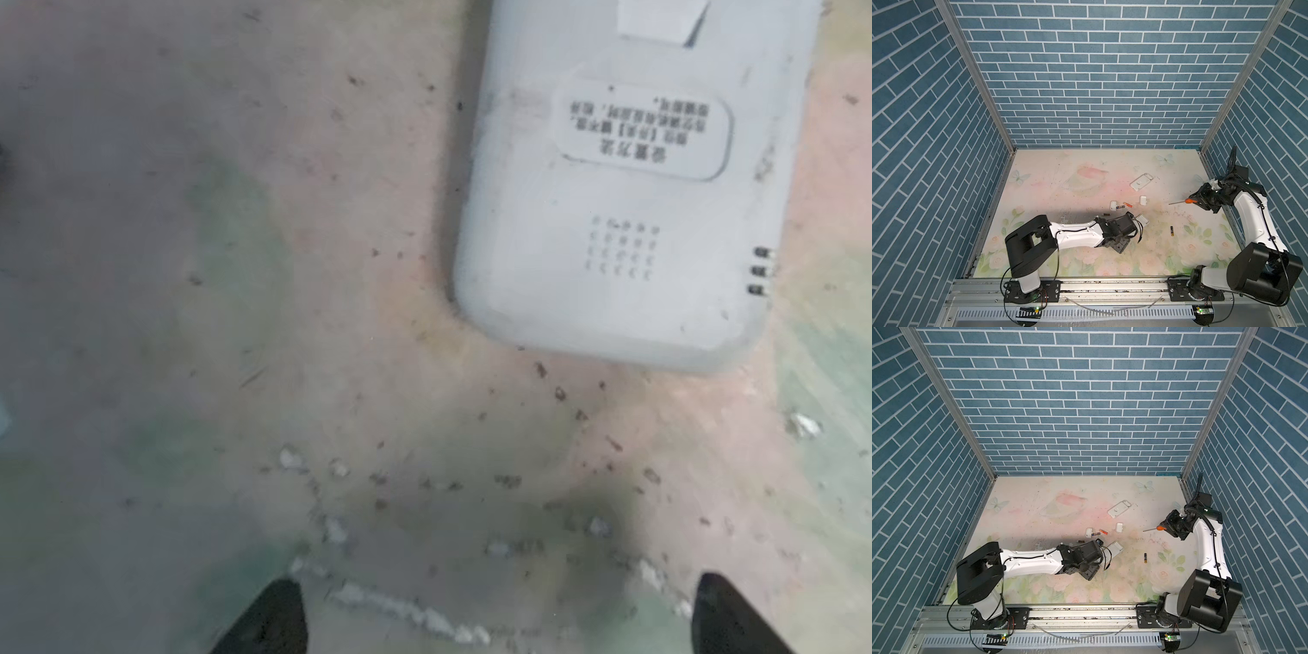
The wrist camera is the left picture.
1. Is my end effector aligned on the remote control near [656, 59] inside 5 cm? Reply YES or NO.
NO
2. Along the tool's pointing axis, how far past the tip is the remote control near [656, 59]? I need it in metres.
0.041
